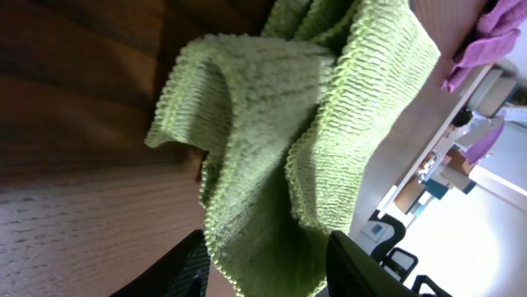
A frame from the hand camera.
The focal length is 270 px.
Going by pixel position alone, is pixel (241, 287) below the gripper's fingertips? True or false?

True.

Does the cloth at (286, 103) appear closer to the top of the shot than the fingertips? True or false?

True.

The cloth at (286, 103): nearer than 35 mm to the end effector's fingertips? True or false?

False.

